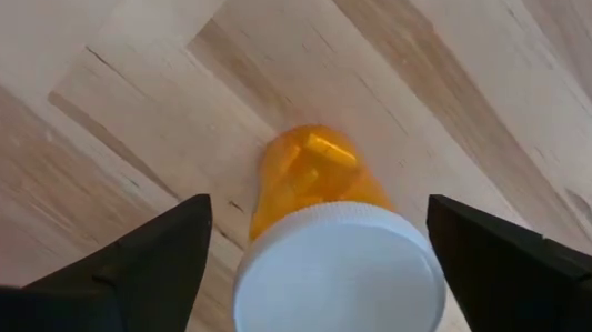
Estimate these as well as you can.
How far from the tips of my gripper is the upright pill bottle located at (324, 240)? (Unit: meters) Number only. 0.041
